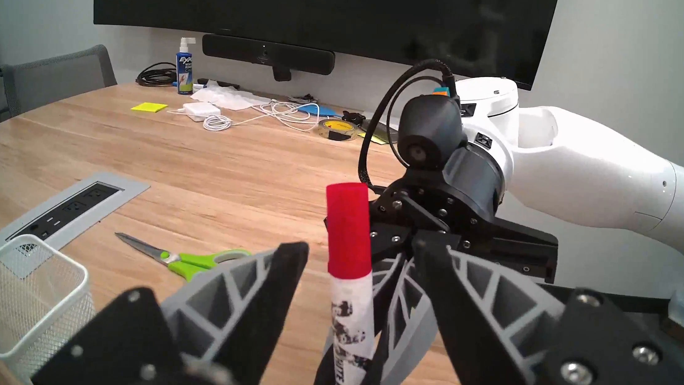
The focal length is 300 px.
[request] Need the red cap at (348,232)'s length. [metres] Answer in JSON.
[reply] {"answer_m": 0.035}
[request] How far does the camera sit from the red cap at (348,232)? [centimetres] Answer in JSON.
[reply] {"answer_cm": 10.7}
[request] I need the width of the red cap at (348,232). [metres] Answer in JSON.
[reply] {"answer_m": 0.015}
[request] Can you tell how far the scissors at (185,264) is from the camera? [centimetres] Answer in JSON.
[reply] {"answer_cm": 32.1}
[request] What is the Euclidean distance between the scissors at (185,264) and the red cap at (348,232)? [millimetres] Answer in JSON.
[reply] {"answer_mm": 305}
